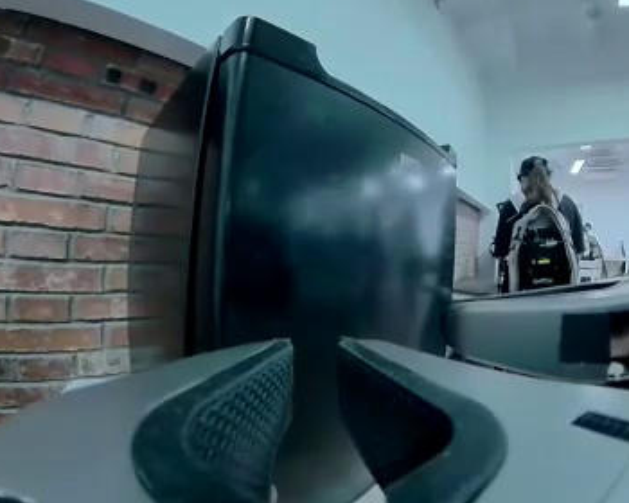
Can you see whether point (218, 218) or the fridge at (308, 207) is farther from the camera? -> The fridge at (308, 207)
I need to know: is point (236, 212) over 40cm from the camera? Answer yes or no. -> No
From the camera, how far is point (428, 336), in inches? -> 14.8in
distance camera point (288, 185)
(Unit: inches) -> 7.0in
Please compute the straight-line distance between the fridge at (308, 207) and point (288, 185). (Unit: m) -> 0.023m
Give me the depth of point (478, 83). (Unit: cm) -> 226.3cm
